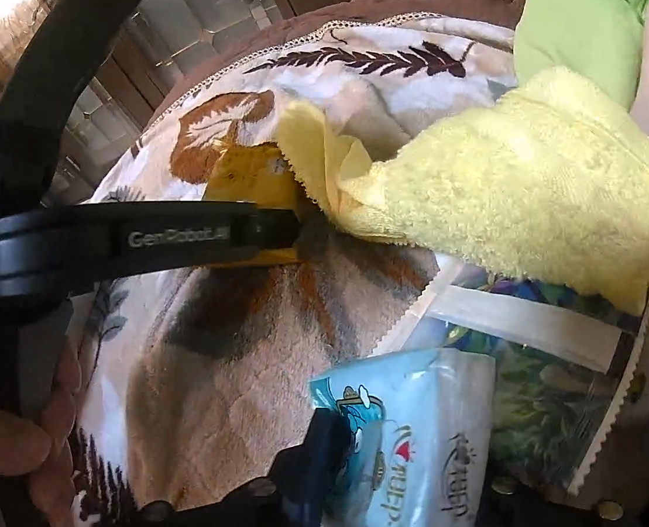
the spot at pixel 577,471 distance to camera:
2.4 in
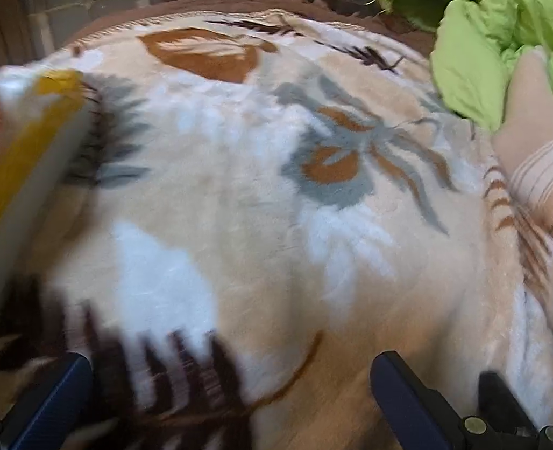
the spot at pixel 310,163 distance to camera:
7.0 in
